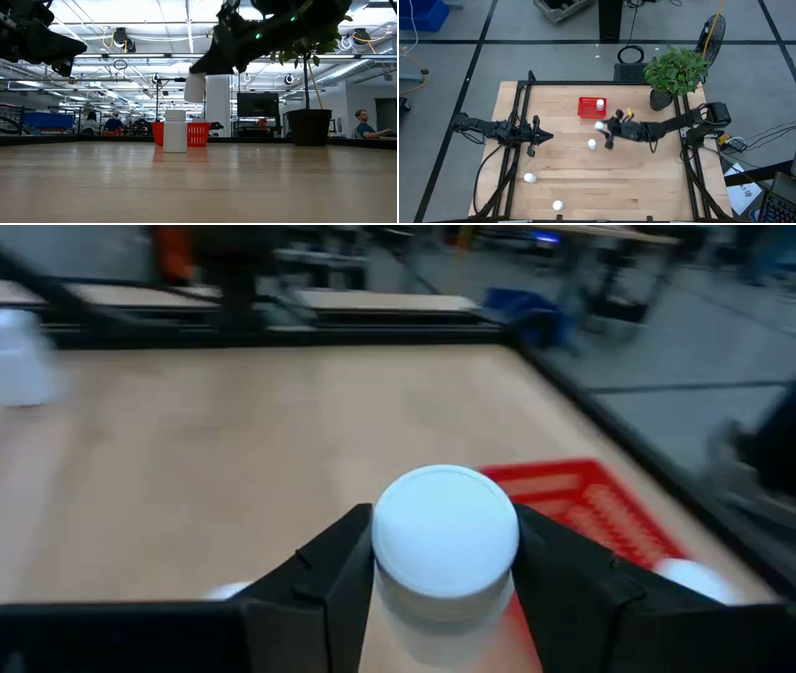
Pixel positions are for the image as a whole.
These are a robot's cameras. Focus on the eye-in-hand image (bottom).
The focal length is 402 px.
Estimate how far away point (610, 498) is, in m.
0.298
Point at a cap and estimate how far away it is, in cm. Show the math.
Location: (445, 523)
Edges: (445, 465), (445, 598)
Apparent size = 598 − 465 = 133 px
Real size ≈ 3.3 cm
Distance = focal length × real size ÷ apparent size = 402 × 3.3 ÷ 133 = 10.0 cm
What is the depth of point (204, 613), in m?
0.034
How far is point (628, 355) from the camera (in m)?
2.912
